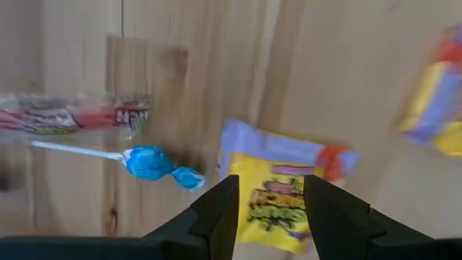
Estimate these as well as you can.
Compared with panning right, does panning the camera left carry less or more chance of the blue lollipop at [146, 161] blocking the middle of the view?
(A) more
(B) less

(A) more

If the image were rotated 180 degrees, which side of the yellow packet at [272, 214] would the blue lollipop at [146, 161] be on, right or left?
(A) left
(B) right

(B) right

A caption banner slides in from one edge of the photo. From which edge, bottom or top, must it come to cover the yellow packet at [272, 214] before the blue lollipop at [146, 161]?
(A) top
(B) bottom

(B) bottom

